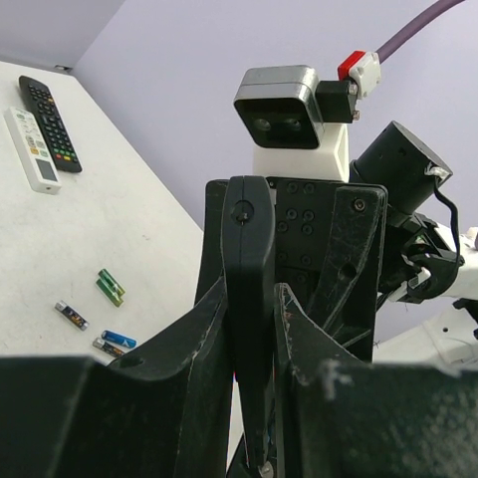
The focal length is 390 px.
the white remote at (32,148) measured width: 1.6 in
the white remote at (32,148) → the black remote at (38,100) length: 5.1 in
